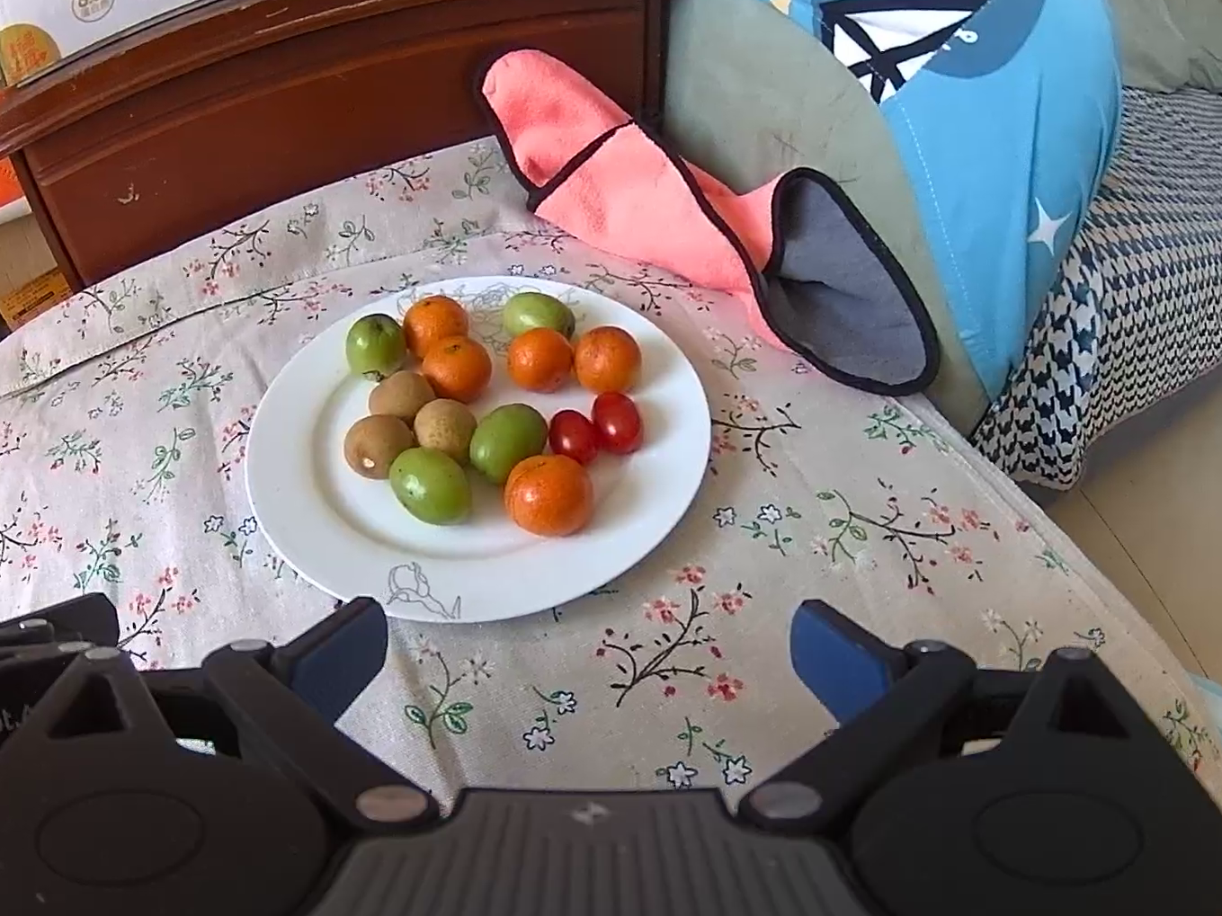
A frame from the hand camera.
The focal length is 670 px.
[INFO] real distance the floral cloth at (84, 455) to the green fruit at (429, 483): 221 mm
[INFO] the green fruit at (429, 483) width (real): 35 mm
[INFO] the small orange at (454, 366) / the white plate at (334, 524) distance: 87 mm
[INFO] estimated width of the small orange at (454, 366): 31 mm
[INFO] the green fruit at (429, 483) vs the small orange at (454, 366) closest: The green fruit
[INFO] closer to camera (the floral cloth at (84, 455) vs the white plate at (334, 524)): The white plate
